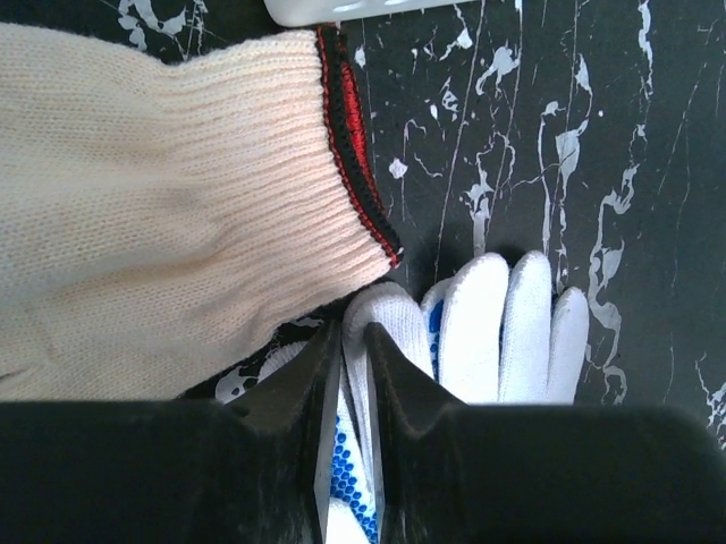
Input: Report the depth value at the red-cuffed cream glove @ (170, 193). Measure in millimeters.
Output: 110mm
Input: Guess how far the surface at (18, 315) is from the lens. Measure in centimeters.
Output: 10.6cm
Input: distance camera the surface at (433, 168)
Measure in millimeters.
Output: 155mm
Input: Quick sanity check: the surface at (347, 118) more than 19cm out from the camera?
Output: Nope
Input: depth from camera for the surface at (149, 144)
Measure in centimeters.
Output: 10.9cm
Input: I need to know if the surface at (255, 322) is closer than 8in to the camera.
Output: Yep
